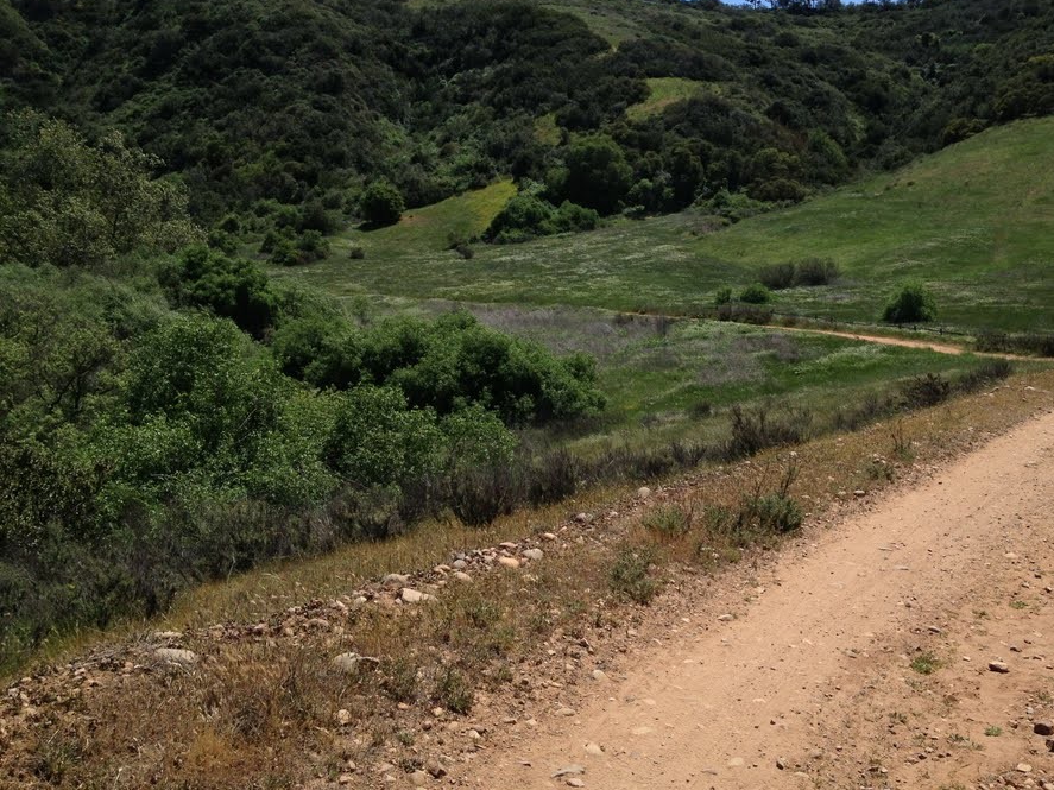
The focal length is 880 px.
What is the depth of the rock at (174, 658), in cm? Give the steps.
Edge pixels: (152, 654), (197, 659)
True size: about 33.1 cm
Size in the image = sqrt((197 - 152)^2 + (659 - 654)^2) = 45 px
Depth = focal length * true size / size in the image = 880 * 33.1 / 45 = 647.3 cm
